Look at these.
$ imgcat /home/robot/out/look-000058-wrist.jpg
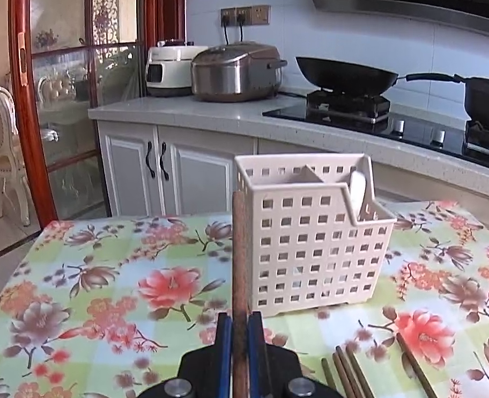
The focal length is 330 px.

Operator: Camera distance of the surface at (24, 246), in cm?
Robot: 178.0 centimeters.
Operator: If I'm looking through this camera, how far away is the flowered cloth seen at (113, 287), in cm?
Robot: 37.1 centimeters.
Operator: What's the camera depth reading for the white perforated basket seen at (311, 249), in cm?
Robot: 30.0 centimeters.
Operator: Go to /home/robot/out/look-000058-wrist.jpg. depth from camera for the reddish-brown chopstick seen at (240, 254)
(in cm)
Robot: 15.4 centimeters.
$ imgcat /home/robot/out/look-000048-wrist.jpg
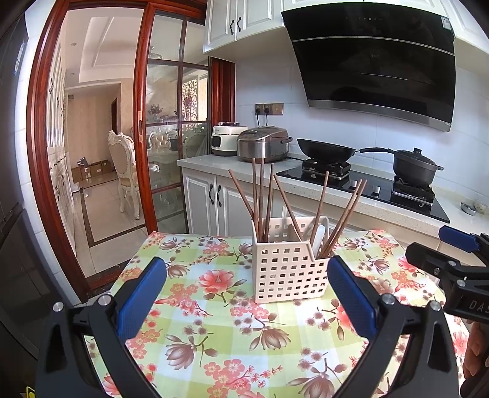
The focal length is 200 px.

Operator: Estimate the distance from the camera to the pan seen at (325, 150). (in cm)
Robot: 82.3 centimeters.
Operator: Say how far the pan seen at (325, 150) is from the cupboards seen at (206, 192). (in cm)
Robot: 73.6 centimeters.
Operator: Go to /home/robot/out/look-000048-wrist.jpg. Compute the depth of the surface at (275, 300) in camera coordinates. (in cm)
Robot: 33.7 centimeters.
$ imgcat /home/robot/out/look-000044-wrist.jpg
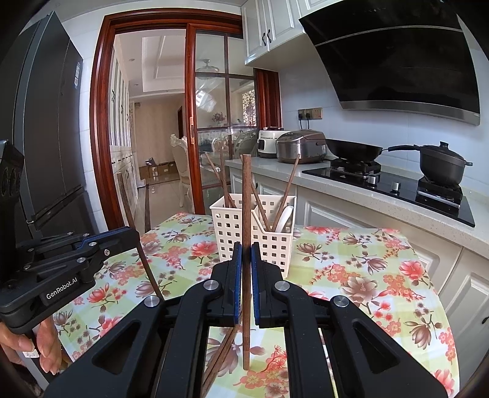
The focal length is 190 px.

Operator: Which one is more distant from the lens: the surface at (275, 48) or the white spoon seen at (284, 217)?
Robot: The surface at (275, 48).
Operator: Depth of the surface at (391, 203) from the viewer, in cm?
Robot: 44.4 centimeters.
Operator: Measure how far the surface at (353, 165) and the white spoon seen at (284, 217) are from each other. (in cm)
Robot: 64.1 centimeters.
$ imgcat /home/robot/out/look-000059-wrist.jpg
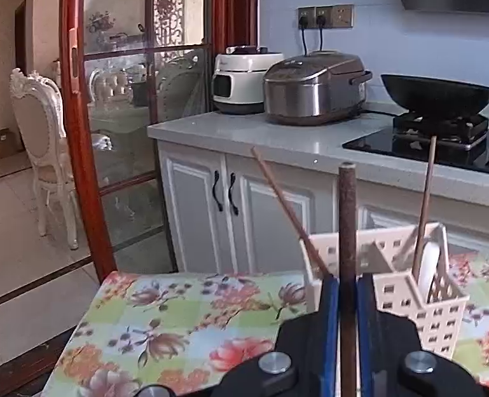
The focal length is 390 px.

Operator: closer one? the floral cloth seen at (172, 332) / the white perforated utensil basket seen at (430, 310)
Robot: The white perforated utensil basket.
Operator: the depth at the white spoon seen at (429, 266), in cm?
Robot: 36.0 centimeters.
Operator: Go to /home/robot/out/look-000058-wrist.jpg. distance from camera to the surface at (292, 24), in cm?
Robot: 124.3 centimeters.
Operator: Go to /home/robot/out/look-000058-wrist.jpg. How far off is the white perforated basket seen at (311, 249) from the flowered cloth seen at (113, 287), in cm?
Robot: 24.1 centimeters.
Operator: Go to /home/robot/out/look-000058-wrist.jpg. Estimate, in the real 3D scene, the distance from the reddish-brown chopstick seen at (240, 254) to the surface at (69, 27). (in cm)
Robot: 150.3 centimeters.
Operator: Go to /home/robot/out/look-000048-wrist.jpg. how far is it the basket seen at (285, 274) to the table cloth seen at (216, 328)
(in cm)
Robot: 15.6 centimeters.
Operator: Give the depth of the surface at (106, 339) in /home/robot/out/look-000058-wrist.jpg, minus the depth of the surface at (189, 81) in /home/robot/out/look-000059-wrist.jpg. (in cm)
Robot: -139.8 centimeters.
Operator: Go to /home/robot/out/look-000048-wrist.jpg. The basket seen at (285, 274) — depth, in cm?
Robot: 31.0 centimeters.
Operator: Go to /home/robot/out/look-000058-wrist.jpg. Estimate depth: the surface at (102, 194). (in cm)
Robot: 154.5 centimeters.
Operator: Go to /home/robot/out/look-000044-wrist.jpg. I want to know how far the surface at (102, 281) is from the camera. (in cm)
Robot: 32.6 centimeters.
